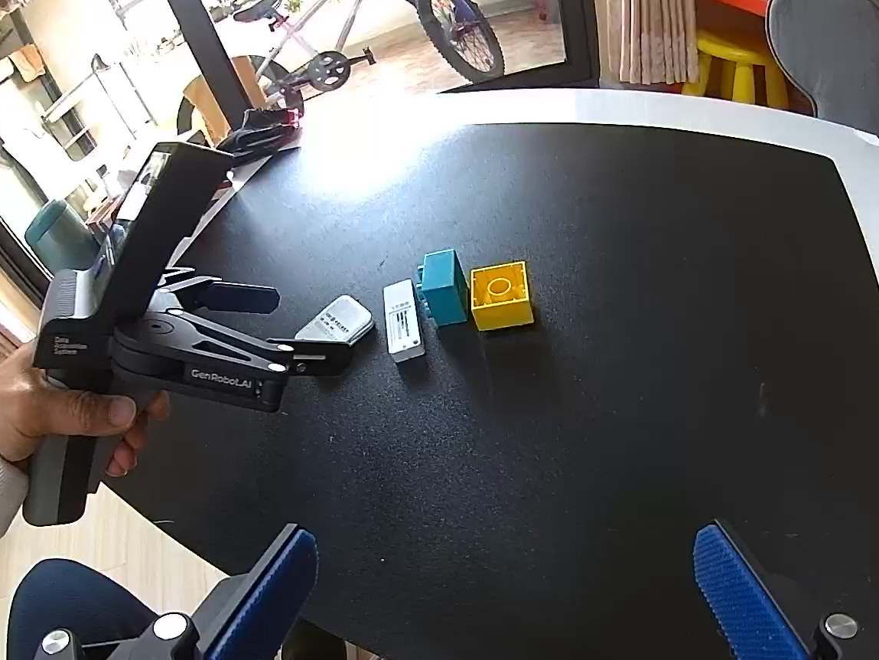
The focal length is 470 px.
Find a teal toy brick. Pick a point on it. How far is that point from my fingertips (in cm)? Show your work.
Where the fingertips would meet: pixel (506, 527), depth ≈ 12.9 cm
Teal toy brick: pixel (441, 283), depth ≈ 25.1 cm
Forward = object depth - fingertip depth = 25.1 - 12.9 = 12.2 cm
Right of the fingertips ≈ -3.5 cm
Down from the fingertips ≈ -9.9 cm
Total distance = sqrt(forward^2 + right^2 + down^2) = sqrt(12.2^2 + (-3.5)^2 + (-9.9)^2) = 16.1 cm
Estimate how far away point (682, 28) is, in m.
0.908
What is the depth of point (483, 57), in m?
1.428
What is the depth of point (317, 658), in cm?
54.5
